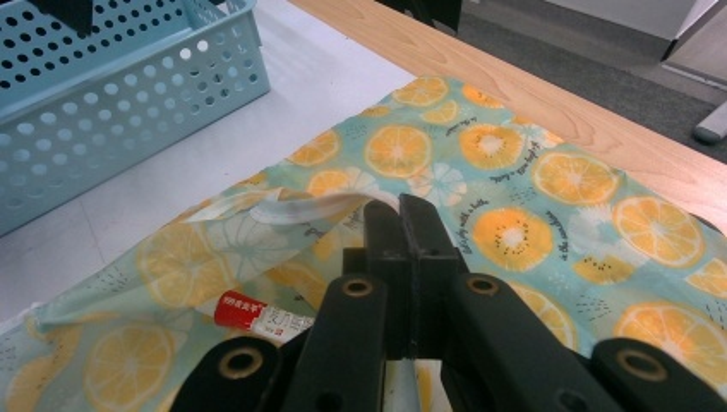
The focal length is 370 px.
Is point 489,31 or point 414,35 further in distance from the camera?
point 489,31

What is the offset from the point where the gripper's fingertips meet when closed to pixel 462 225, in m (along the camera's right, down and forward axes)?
(0.057, 0.007, 0.133)

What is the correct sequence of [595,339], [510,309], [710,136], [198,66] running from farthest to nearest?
1. [710,136]
2. [198,66]
3. [595,339]
4. [510,309]

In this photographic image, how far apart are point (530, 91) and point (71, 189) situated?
1.334ft

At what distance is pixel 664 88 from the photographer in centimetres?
118.5

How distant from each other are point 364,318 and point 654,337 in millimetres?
202

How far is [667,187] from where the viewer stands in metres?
0.27

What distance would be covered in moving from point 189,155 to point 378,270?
28.9 cm

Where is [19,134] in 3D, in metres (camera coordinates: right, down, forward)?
(-0.231, -0.047, 0.249)

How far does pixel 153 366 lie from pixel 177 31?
0.40m

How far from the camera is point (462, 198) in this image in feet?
0.85

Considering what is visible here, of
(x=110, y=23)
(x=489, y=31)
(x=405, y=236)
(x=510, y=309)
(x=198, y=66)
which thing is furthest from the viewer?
(x=489, y=31)

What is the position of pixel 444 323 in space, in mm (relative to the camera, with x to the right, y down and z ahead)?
(18, 25, 80)

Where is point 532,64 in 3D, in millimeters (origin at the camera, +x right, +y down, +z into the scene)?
(610, -506, 1332)

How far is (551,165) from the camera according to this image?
26.0 cm

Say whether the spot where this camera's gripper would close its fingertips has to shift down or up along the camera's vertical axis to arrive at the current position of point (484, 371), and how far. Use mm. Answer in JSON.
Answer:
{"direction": "down", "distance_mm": 19}

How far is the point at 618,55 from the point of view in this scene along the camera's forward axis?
1300 mm

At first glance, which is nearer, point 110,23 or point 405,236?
point 405,236

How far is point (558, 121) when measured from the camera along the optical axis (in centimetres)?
32.4

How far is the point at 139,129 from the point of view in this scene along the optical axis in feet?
0.98

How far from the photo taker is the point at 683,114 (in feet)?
3.66

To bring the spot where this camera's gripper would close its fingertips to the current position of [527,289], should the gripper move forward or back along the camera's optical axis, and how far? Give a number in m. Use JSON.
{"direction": "forward", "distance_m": 0.103}

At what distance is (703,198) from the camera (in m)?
0.26

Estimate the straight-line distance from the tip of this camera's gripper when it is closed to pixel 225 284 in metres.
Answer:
0.14

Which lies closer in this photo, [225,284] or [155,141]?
[225,284]

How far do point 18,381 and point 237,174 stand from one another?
180mm

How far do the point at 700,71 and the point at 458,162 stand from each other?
143.4cm
